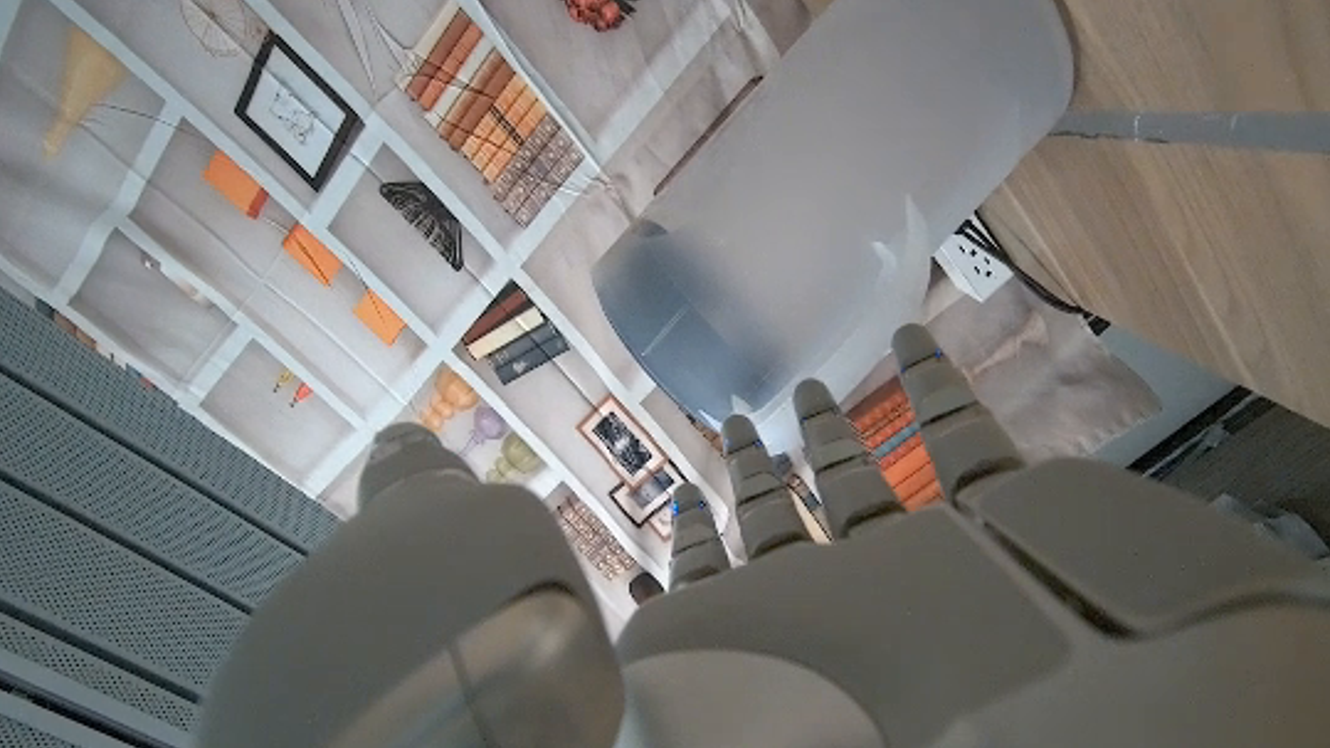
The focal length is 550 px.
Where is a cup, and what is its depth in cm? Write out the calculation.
Location: (864, 176)
Endpoints: (753, 92), (932, 255)
Size in pixels = sqrt((932 - 753)^2 + (255 - 92)^2) = 242 px
True size ≈ 12.8 cm
Distance = focal length * true size / size in pixels = 550 * 12.8 / 242 = 29.1 cm
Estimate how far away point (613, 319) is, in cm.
32.0
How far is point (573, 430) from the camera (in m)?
0.730
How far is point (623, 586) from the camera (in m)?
0.825
